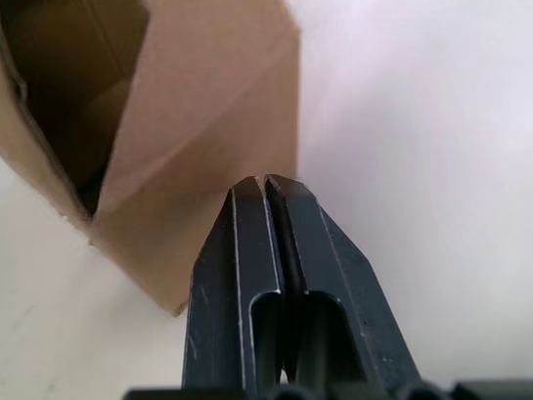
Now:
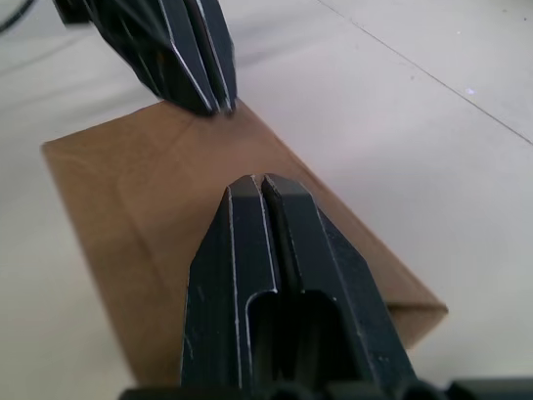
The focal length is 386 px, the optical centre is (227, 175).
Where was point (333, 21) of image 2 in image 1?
out of view
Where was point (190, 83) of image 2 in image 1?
moved
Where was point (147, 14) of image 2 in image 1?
out of view
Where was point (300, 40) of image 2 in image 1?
out of view
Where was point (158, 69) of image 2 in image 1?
moved
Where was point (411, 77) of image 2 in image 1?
out of view
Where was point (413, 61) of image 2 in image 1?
out of view
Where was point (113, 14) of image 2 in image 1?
out of view
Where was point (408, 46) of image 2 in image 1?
out of view
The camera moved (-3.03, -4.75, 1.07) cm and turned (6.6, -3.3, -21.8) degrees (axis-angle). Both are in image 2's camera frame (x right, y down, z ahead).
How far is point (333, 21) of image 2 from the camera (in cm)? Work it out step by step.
In image 1: out of view, so can't triangulate
Estimated depth ≈ 31.4 cm
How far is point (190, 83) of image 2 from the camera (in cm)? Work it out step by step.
In image 1: it moved, so can't triangulate
Estimated depth ≈ 9.9 cm
